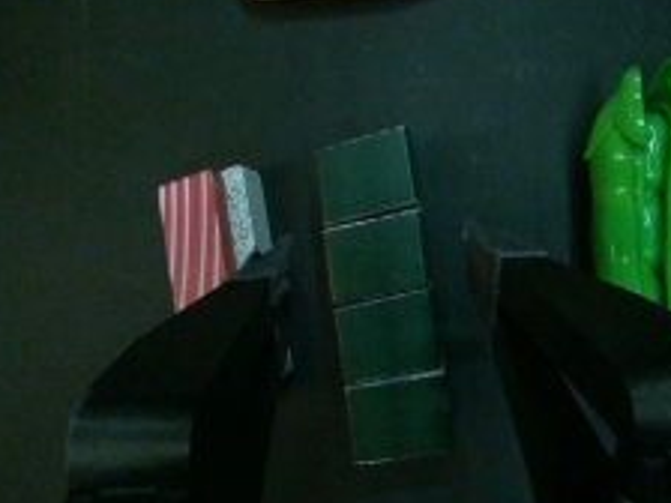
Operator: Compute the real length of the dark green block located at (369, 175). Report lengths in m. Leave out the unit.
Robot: 0.035
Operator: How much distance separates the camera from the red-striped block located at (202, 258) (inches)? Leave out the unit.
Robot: 7.7
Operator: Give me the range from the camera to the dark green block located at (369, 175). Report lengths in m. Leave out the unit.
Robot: 0.185
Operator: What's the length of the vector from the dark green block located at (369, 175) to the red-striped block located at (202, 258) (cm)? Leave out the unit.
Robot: 7.5
